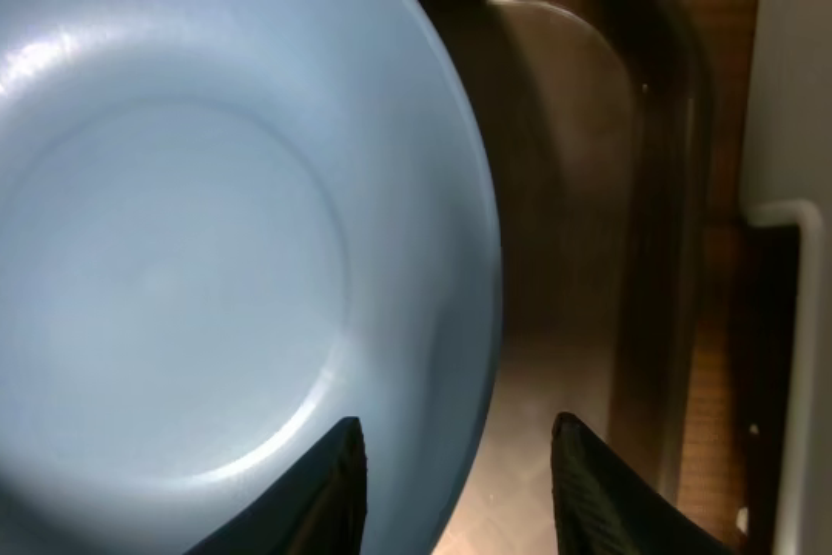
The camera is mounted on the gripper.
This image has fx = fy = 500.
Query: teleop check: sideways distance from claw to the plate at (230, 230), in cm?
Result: Maybe 6.5 centimeters left.
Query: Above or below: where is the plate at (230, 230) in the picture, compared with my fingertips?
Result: The plate at (230, 230) appears above the fingertips in the picture.
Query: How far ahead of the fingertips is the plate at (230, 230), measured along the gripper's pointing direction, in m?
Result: Something like 0.070 meters.
